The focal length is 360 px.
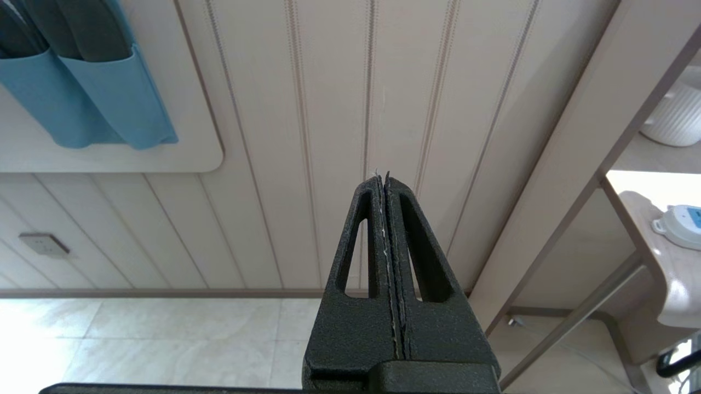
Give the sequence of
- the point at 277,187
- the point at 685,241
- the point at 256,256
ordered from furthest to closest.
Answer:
the point at 256,256, the point at 277,187, the point at 685,241

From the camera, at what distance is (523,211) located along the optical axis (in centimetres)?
71.5

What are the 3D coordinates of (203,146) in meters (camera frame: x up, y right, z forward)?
(0.103, -0.272, 0.654)

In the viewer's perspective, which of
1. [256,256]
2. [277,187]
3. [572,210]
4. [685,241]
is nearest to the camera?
[685,241]

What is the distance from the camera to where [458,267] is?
38.69 inches

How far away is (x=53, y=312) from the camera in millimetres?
1166

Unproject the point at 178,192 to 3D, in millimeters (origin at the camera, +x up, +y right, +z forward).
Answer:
(21, -378, 774)

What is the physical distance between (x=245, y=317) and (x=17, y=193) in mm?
665

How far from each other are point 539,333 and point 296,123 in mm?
1042

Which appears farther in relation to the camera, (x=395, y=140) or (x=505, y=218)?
(x=505, y=218)

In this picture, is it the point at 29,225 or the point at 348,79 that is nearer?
the point at 348,79

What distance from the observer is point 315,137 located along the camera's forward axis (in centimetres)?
64.5

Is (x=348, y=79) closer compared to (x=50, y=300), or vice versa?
(x=348, y=79)

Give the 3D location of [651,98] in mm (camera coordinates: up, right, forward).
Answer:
(120, 347, 406)

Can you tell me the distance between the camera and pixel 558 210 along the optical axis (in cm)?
60.2

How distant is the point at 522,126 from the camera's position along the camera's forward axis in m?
0.610

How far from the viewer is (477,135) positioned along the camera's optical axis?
62.8cm

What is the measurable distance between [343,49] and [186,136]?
1.065 ft

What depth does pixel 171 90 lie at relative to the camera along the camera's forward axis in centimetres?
56.3

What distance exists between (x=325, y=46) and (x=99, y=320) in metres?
1.174

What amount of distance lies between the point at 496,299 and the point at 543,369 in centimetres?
46.5

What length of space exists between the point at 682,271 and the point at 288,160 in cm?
61.4

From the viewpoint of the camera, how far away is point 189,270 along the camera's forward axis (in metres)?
1.050
